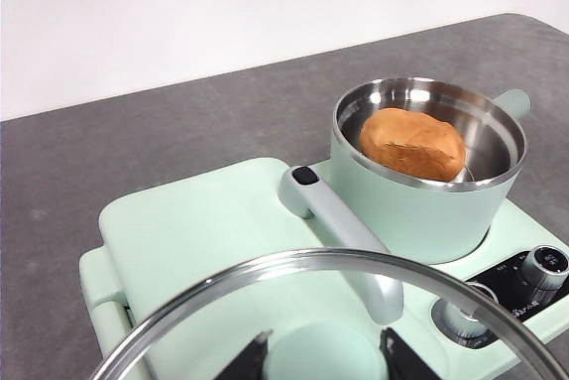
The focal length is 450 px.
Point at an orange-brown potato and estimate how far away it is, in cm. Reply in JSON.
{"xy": [411, 145], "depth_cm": 36.6}
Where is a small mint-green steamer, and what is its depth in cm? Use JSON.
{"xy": [426, 192], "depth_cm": 32.2}
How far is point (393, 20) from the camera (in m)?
0.795
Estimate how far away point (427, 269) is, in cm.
18.1
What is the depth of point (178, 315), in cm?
16.8
